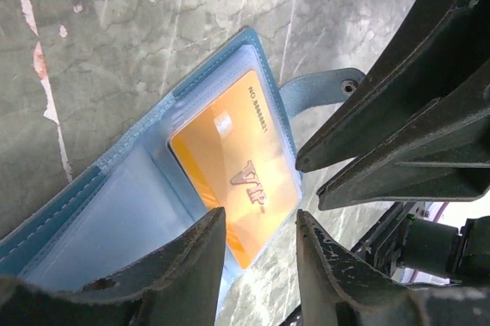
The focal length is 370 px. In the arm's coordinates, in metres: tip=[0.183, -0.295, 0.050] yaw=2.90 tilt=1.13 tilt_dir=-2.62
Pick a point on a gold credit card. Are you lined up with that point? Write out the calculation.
Gold credit card: at (234, 166)
Going straight down, the gripper lands at: (212, 205)
Offset right in the image ≈ 0.014 m
Offset up in the image ≈ 0.016 m
Image right, in the arm's axes = (cos(yaw), sin(yaw)) = (cos(2.90), sin(2.90)) = (-0.971, 0.239)
Image up, in the arm's axes = (-sin(yaw), cos(yaw)) = (-0.239, -0.971)
Move = offset right × image right + offset up × image up = 0.014 × (-0.971, 0.239) + 0.016 × (-0.239, -0.971) = (-0.017, -0.012) m
Target = tip + move = (0.183, -0.295) + (-0.017, -0.012) = (0.166, -0.307) m
Length of the move = √((-0.017)² + (-0.012)²) = 0.021 m
Lined up (within 0.02 m)? 0.021 ≥ 0.02, so no
